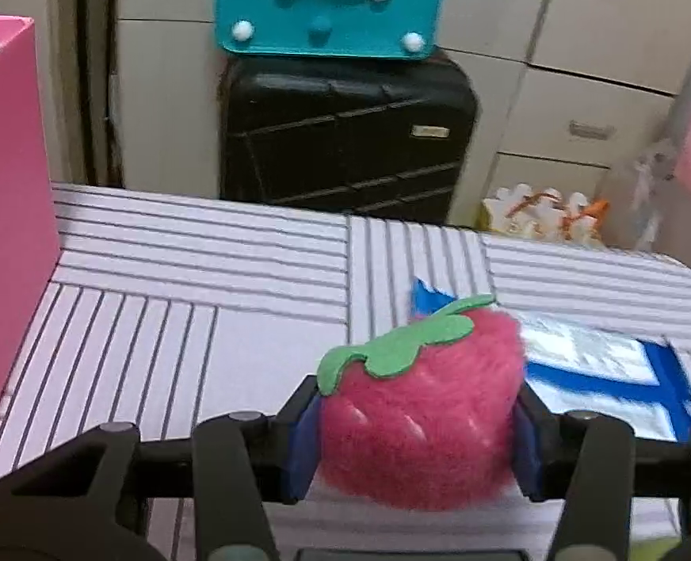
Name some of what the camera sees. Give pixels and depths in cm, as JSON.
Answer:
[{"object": "striped table", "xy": [181, 333], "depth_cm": 23.2}, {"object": "pink plush strawberry", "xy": [419, 405], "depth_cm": 13.6}, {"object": "black suitcase", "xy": [348, 135], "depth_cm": 77.4}]

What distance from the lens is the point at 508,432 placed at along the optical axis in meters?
0.134

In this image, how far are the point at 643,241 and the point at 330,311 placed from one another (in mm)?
961

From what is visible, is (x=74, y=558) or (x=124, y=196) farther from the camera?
(x=124, y=196)

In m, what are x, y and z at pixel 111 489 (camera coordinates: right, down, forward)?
(-0.035, 0.031, 0.079)

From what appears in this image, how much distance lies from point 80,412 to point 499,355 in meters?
0.148

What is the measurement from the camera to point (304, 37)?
0.733 meters

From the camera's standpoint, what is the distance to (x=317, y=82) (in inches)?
28.92

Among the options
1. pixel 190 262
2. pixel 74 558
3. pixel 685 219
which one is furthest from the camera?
pixel 685 219

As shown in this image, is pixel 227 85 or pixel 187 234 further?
pixel 227 85

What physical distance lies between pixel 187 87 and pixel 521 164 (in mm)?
639

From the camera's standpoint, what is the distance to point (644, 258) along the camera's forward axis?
0.325 meters

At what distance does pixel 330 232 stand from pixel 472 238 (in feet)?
0.251

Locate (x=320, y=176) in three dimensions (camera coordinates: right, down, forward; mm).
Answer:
(-35, -144, 811)

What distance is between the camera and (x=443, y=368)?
0.140 metres

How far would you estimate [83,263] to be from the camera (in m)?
0.250

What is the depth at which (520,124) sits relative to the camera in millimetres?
1042

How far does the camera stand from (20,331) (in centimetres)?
20.9
